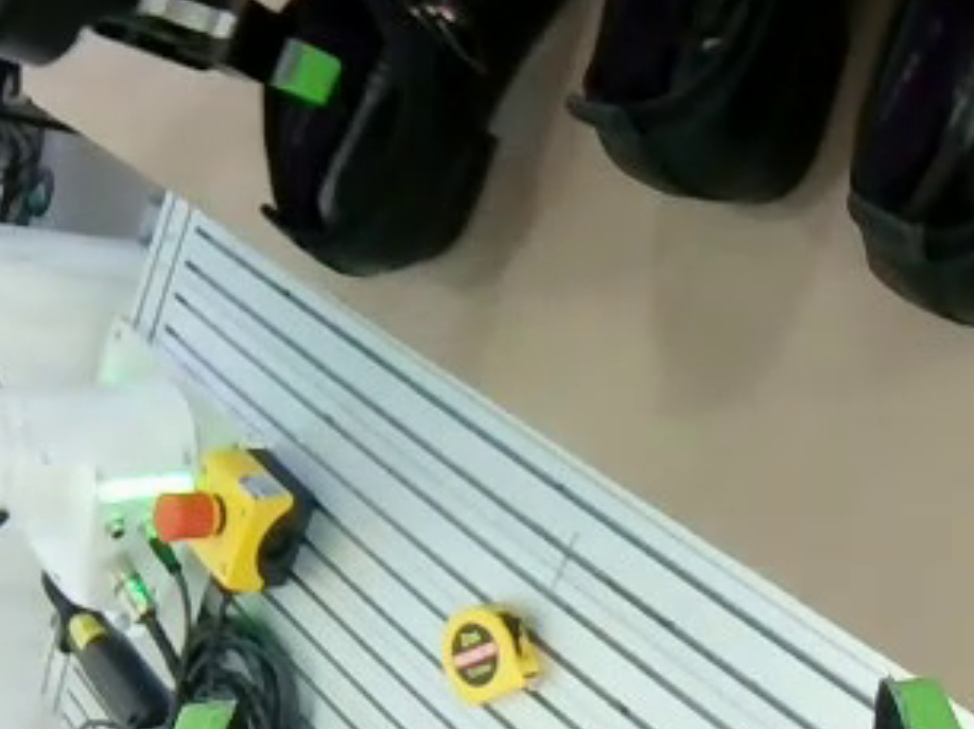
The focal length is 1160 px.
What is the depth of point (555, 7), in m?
0.501
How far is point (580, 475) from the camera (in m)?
0.670
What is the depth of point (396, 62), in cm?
45.0
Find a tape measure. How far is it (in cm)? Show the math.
Location: (491, 657)
Edges: (469, 608), (505, 696)
Size in pixels = √((505 - 469)² + (696 - 608)²) = 95 px
Real size ≈ 5.8 cm
Distance = focal length × real size / size in pixels = 1160 × 5.8 / 95 = 70.8 cm
